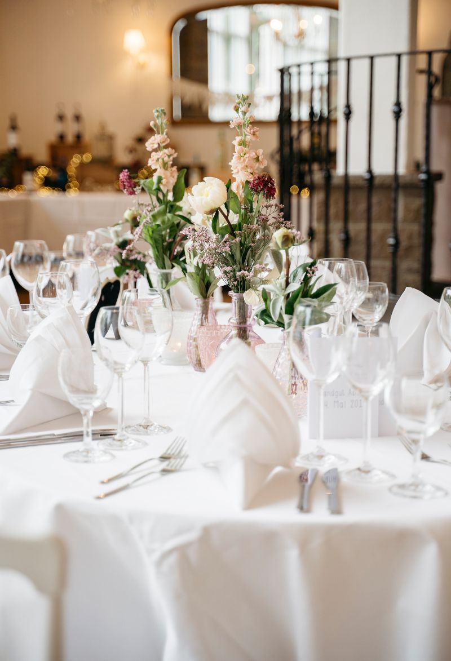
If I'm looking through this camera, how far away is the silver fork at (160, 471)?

1.38 meters

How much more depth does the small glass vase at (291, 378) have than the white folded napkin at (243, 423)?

0.29 meters

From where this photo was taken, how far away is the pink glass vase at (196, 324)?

1.84 meters

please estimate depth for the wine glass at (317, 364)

1.40 meters

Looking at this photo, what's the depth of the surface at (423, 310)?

1.75 meters

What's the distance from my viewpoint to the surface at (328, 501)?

1.31 meters

